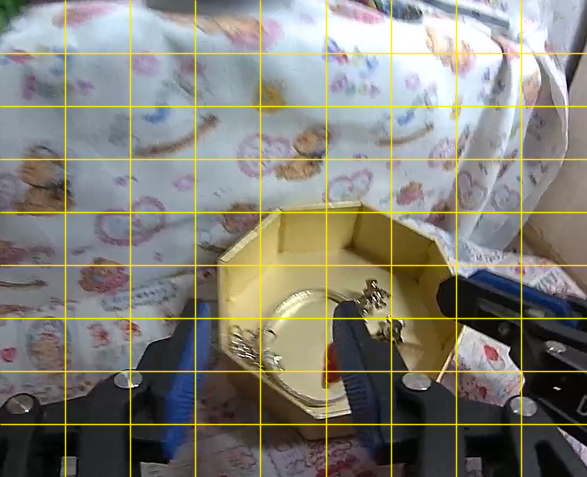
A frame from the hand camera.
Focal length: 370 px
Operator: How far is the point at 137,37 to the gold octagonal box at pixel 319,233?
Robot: 6.0 inches
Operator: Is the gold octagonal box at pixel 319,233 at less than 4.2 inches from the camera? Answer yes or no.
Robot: No
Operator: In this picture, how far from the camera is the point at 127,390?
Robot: 2.8 inches
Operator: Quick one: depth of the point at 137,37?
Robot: 4.5 inches
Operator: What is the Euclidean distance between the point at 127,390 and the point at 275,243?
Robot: 6.2 inches
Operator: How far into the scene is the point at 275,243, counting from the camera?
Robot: 8.8 inches
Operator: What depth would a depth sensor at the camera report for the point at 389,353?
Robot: 3.7 inches
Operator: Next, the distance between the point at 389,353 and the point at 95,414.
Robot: 2.8 inches
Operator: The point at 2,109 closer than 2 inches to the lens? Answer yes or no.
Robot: No
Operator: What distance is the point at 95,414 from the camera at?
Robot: 2.5 inches
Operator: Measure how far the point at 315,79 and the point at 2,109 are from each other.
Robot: 5.2 inches
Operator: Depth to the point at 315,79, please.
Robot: 6.1 inches
